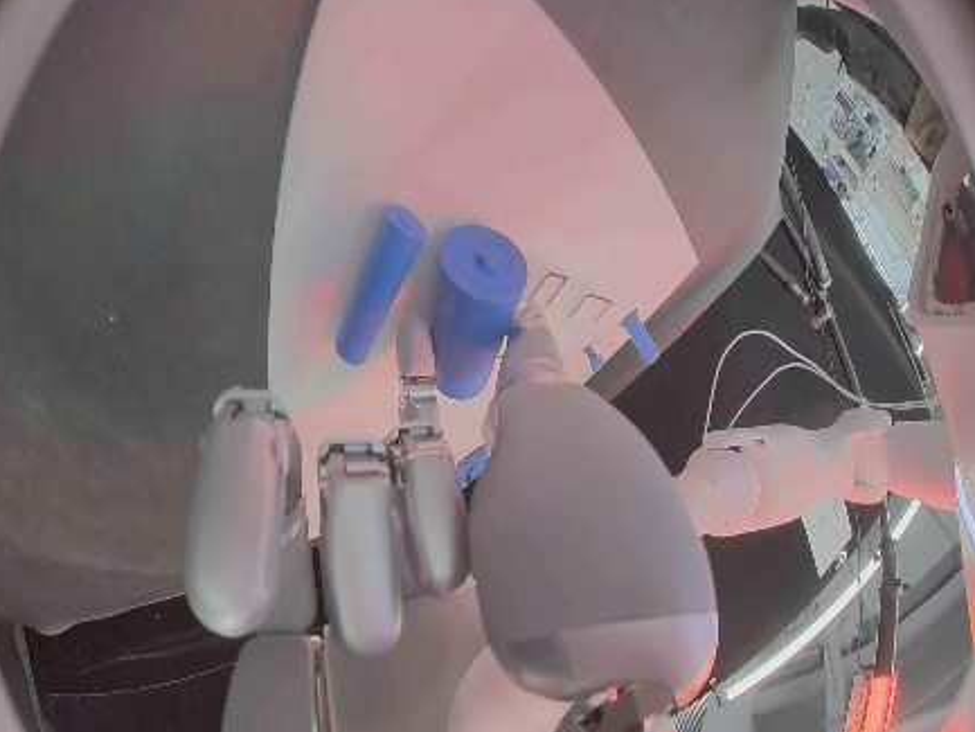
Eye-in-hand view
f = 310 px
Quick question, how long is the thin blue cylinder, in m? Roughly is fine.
0.05 m
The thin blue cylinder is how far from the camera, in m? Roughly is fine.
0.09 m
